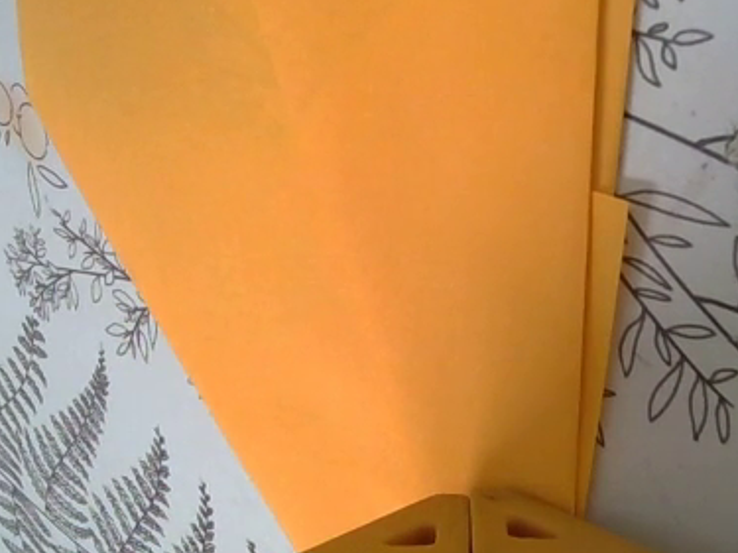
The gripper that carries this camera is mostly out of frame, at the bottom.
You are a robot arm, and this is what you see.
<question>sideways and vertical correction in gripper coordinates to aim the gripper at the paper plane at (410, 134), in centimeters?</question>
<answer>left 0.7 centimeters / up 4.6 centimeters</answer>
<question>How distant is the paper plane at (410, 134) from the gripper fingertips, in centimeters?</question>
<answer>4.8 centimeters</answer>
